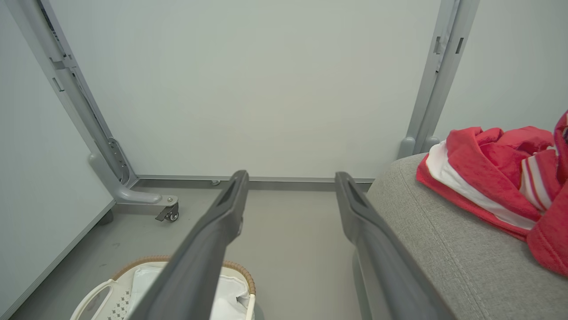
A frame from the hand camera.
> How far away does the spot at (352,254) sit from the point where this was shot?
It's 59.3 cm away.
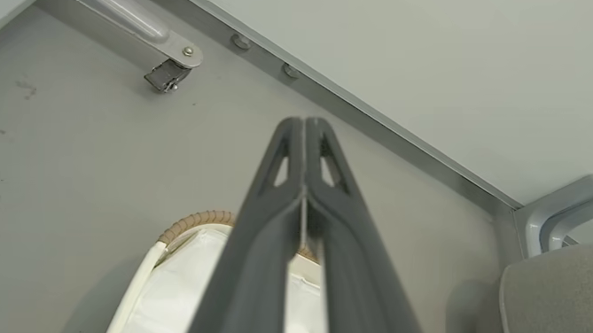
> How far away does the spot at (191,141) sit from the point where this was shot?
It's 62.5 cm away.
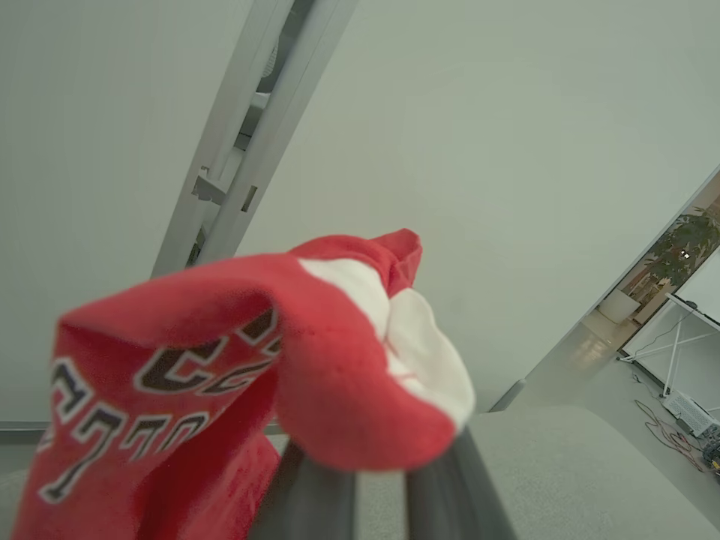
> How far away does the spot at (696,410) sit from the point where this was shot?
It's 243.1 cm away.
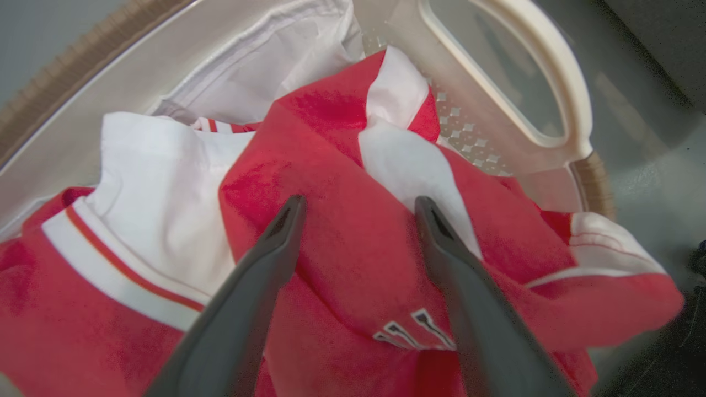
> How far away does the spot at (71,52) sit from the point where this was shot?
It's 10.3 cm away.
